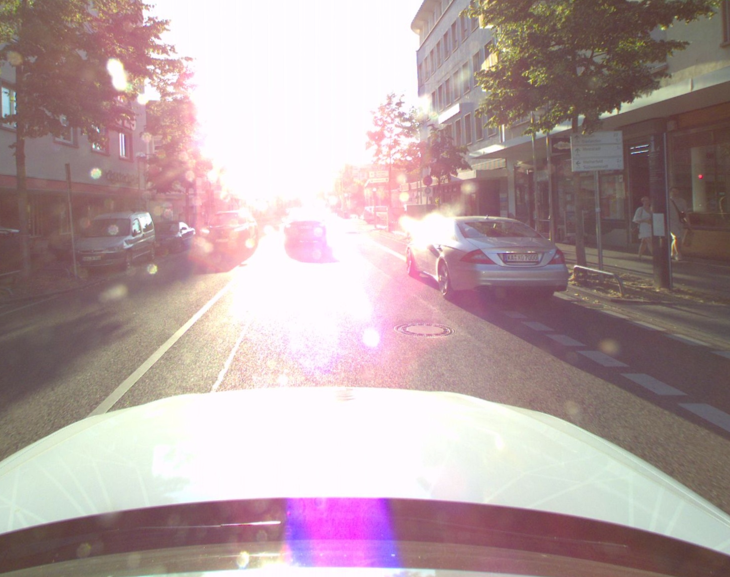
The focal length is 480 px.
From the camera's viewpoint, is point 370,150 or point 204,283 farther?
point 370,150

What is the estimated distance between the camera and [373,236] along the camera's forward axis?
90.3 feet

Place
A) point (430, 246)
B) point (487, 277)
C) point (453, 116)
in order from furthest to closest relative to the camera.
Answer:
point (453, 116), point (430, 246), point (487, 277)

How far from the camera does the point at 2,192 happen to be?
11.6 metres

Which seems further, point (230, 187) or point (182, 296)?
point (230, 187)

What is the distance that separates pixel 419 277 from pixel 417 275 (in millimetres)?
602

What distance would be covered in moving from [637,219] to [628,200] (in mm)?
3250

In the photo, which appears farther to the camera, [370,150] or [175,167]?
[370,150]

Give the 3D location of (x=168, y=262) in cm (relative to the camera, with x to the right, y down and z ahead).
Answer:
(-668, -84, 1570)

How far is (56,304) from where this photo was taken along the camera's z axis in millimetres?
8492

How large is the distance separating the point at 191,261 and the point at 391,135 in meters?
19.1

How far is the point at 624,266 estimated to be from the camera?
39.9 feet

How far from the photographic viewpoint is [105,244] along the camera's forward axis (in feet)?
43.1

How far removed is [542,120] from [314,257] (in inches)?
324

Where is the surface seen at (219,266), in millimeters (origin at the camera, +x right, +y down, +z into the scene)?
(-4257, -631, 13679)

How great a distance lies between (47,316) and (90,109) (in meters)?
4.78

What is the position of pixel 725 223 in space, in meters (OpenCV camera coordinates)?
(8.34, -1.61, 12.39)

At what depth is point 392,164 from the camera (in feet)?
100.0

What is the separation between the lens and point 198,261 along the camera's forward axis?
15580mm

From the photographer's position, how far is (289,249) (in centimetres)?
1860

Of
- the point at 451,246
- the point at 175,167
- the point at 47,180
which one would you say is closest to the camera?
the point at 451,246

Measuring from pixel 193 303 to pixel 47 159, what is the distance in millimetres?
14050

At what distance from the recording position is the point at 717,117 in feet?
39.3
